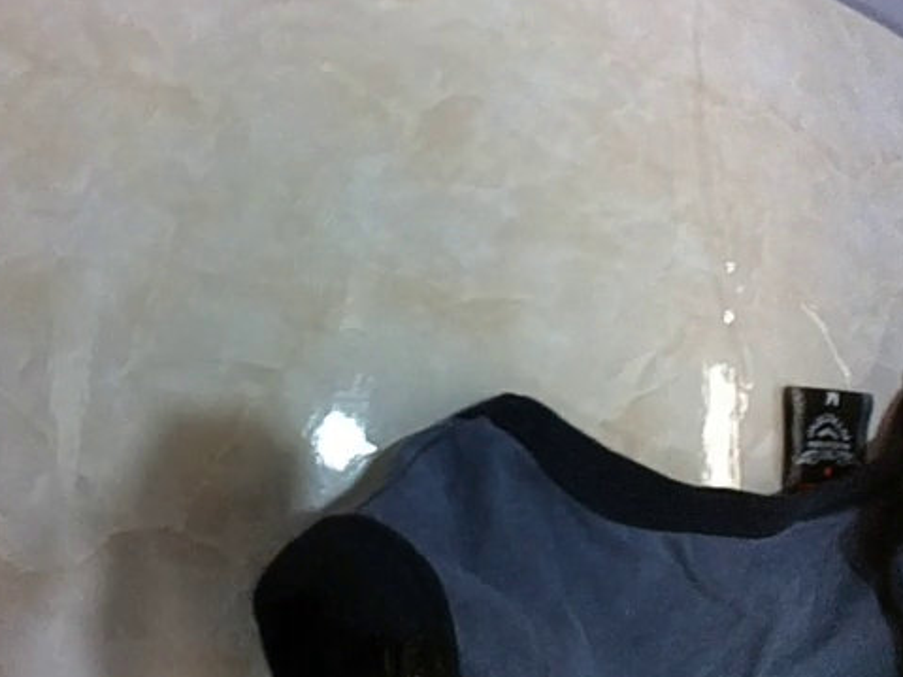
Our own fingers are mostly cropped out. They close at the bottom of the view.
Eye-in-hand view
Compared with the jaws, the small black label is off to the right.
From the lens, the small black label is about 17.2 cm away.
